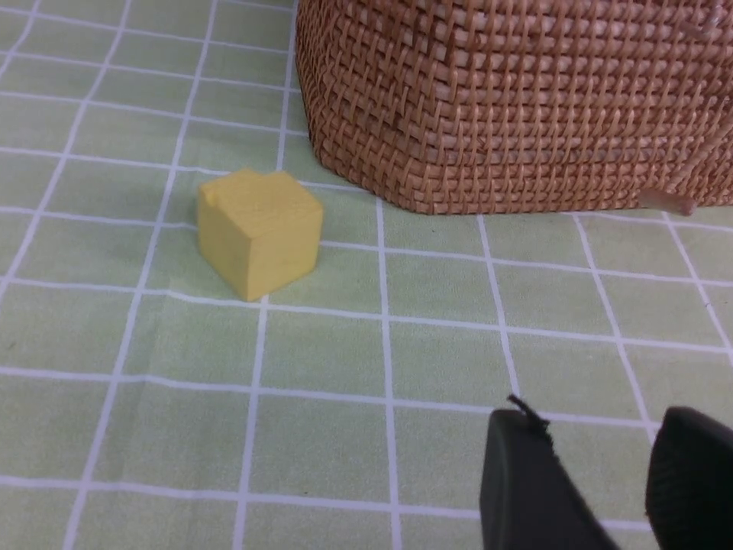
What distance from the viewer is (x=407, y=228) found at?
12.75 inches

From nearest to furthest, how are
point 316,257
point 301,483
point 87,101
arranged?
point 301,483 → point 316,257 → point 87,101

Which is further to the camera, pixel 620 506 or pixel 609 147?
pixel 609 147

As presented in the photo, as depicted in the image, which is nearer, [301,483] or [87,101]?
[301,483]

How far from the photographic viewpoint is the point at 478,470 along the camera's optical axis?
0.786ft

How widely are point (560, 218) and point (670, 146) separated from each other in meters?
0.06

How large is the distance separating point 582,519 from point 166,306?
0.21 metres

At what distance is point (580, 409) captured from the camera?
267mm

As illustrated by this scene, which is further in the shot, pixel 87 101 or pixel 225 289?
pixel 87 101

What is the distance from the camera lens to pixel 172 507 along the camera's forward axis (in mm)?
208

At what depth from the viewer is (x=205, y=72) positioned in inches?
15.35

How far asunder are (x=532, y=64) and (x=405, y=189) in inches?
3.03

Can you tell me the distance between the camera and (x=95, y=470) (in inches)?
8.33

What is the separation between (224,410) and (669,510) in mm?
156

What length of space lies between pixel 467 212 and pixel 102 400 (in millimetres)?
188

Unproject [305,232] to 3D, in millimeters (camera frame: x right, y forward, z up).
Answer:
(-23, 262, 16)

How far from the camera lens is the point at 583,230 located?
349 millimetres

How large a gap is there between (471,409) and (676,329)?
0.11m

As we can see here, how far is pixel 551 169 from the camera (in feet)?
1.06

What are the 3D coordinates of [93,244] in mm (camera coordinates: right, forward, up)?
(-113, 280, 13)

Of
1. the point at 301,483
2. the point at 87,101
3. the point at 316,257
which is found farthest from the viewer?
the point at 87,101

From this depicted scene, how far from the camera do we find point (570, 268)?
0.33 metres

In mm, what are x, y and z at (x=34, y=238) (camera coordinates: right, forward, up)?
(-135, 276, 15)
